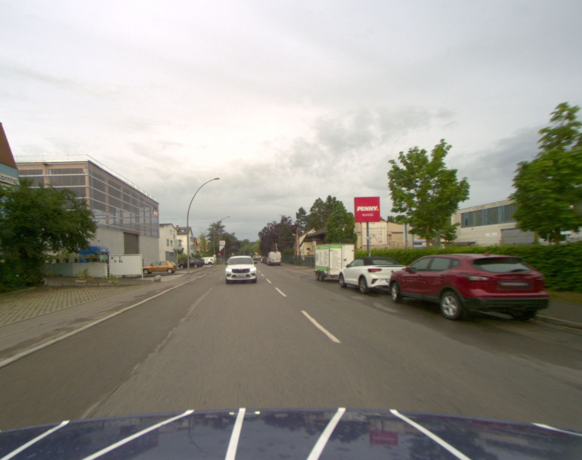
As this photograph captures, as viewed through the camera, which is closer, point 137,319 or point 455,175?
point 137,319

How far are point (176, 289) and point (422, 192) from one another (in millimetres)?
14016

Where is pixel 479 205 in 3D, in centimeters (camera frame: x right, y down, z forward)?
(3457, -414, 6329)

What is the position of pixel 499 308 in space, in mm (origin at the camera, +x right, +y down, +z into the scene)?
(4268, 1703, 6871)

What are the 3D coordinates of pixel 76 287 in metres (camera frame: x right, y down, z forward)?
(-13.09, 3.44, 15.78)

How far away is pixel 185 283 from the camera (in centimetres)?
1886

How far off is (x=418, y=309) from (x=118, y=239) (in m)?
35.6

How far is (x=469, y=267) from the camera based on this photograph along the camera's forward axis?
7.52 m

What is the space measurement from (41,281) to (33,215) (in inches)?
178

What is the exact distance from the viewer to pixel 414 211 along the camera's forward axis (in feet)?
57.1

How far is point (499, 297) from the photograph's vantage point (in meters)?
6.99

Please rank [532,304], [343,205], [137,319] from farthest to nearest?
[343,205] > [137,319] > [532,304]

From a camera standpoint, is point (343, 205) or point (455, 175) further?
point (343, 205)

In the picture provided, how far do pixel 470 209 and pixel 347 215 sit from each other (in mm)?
38868

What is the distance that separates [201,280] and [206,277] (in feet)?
10.5

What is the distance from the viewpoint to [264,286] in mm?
15547

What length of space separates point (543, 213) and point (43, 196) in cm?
2257

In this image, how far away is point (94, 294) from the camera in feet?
42.9

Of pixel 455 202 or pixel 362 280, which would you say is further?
pixel 455 202

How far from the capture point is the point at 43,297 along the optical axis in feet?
39.8

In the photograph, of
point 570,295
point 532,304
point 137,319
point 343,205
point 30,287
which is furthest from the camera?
point 343,205

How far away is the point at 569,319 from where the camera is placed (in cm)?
778

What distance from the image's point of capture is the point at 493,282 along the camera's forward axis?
6.96 metres
